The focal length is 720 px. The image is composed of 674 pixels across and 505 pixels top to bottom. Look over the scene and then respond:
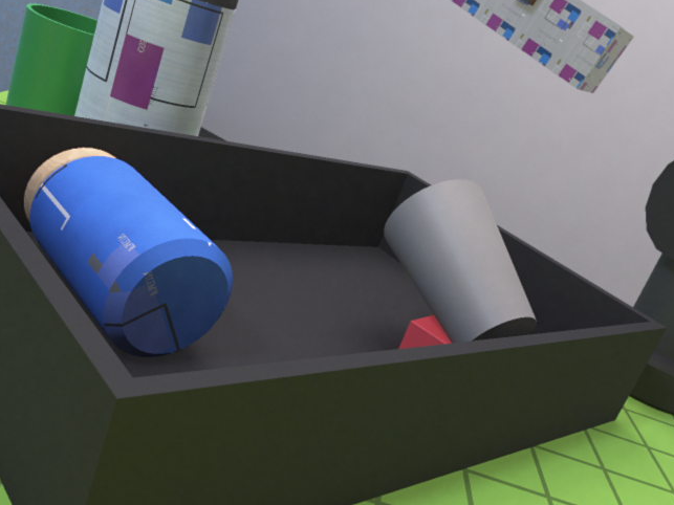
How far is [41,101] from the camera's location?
23.21 inches

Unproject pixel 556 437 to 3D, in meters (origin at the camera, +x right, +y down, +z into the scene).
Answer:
(0.133, 0.112, 0.429)

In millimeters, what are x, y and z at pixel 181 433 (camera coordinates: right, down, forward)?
(-47, 55, 224)

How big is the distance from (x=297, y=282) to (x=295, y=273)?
0.014 meters

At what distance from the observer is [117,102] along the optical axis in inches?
20.01

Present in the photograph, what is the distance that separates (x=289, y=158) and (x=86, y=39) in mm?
193

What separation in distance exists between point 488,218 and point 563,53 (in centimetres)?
39.7

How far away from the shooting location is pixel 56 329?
232mm

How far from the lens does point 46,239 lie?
0.378 m

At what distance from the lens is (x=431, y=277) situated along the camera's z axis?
424mm

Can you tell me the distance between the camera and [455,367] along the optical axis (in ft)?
1.018

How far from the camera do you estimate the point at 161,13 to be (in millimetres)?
487

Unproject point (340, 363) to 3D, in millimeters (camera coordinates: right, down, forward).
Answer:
(1, 40, 264)

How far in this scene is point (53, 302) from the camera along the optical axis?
0.775 feet

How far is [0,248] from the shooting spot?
0.881ft

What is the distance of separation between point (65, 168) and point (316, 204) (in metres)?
0.221

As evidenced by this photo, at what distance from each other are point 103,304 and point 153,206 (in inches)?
2.23
